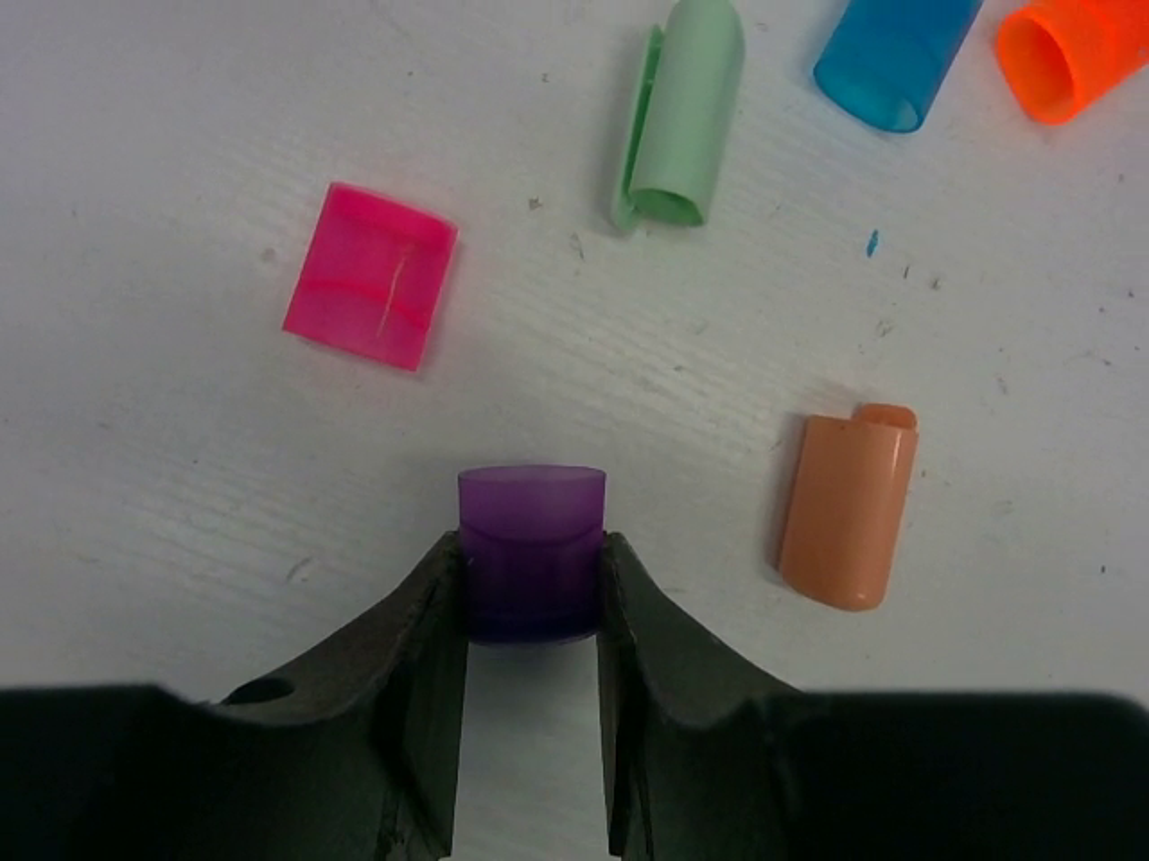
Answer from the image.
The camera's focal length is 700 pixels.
1. Find the depth of the glossy blue cap at (896, 54). Give it in cm. A rough figure will do. Reply in plain English.
It's roughly 15 centimeters from the lens.
2. Find the depth of the pale green cap at (683, 112). Give it in cm. A rough figure will do. Reply in plain English.
It's roughly 13 centimeters from the lens.
3. Find the depth of the matte peach cap at (848, 508). Give it in cm. A rough figure will do. Reply in plain English.
It's roughly 14 centimeters from the lens.
4. Find the depth of the flat-looking pink cap at (370, 275). Give it in cm. A rough figure will do. Reply in plain English.
It's roughly 13 centimeters from the lens.
